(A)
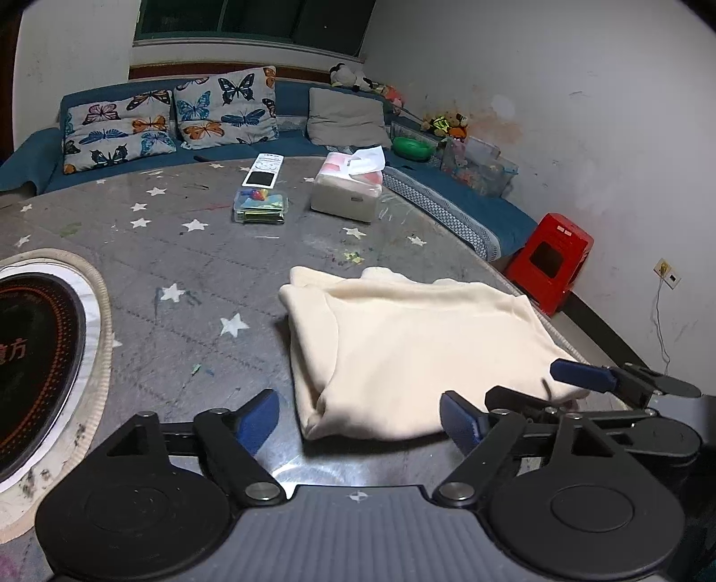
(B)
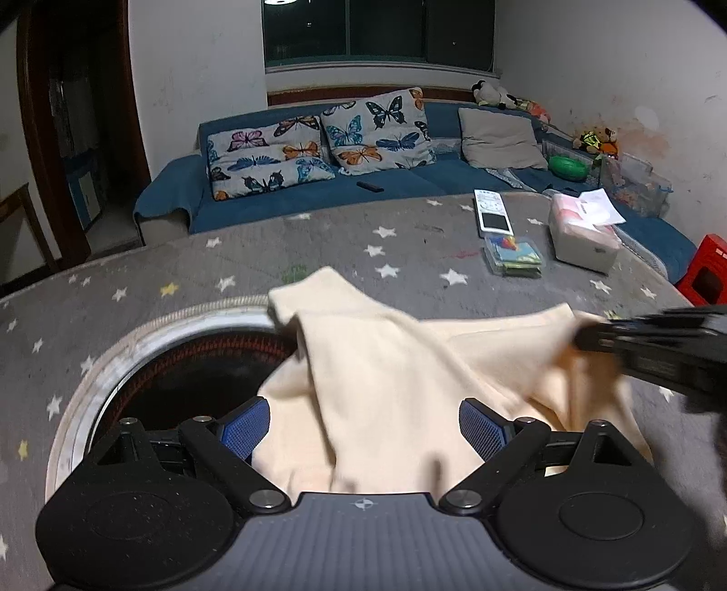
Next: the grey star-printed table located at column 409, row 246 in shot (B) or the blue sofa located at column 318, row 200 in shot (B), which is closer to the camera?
grey star-printed table
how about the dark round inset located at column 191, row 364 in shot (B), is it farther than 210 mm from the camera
Yes
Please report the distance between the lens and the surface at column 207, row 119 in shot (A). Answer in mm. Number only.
1452
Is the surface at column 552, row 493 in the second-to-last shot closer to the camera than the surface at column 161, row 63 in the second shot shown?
Yes
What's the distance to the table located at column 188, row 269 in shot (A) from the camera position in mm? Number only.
286
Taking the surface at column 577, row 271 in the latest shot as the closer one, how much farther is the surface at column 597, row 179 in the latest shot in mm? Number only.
1241
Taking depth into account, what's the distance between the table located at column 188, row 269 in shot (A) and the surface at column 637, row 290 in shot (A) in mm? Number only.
2083
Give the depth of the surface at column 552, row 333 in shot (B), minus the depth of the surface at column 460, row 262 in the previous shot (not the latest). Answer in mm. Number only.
-232
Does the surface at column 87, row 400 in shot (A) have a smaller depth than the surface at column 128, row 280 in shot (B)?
Yes
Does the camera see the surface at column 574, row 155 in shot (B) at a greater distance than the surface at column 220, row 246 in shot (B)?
Yes
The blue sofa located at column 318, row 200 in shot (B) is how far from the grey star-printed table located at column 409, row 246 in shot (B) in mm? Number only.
1059
